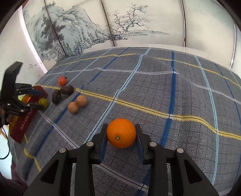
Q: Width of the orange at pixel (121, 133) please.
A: That'd be about 3.3 cm.
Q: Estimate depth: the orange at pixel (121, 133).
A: 9.0 cm, roughly.
